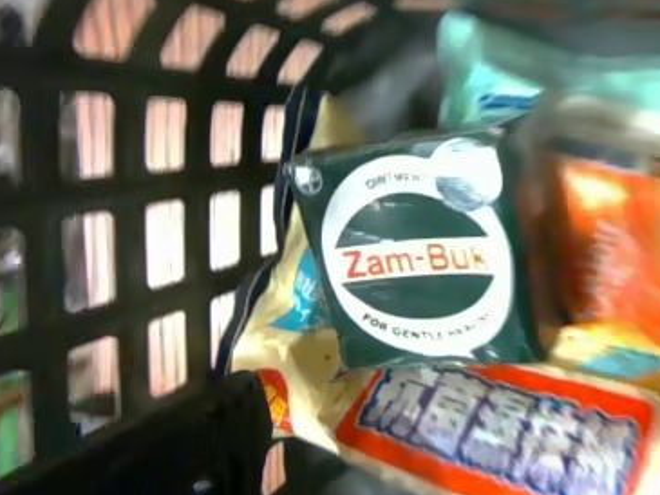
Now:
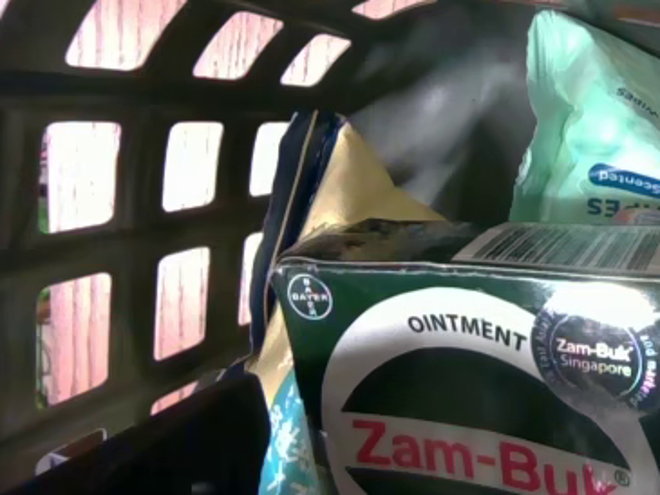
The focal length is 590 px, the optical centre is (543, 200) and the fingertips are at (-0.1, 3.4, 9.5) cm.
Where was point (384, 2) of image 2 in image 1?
[343, 18]
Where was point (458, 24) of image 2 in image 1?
[393, 33]
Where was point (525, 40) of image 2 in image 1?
[436, 33]
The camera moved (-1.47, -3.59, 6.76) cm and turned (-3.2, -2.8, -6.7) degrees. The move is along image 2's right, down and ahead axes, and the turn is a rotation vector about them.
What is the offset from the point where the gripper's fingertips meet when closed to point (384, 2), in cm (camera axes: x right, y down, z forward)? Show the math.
Same point in image 1: (343, 18)
Lens distortion: small
Without the rotation = (343, 18) rotated by (3.2, 2.8, 6.7) degrees = (395, -36)
Disparity in y = -36 − 2 = -38 px
Pixels from centre = -36 − 200 = -236 px
Depth = (focal length × move down − pixels from centre × move ahead) / disparity = (590 × (-3.59) − (-236) × 6.76) / (-38) = (-2118.1 − (-1595.36)) / (-38) = -522.74 / (-38) = 13.8 cm
Right of the camera = (x − centre x) × depth / focal length = (384 − 543) × 13.8 / 590 = -3.7 cm
Down from the camera = (y − centre y) × depth / focal length = (2 − 200) × 13.8 / 590 = -4.6 cm
Offset = (right, down, depth) − fingertips = (-3.7, -4.6, 13.8) − (-0.1, 3.4, 9.5) = (-3.6, -8.0, 4.3) cm
Would closing now pinch that exact spot? no
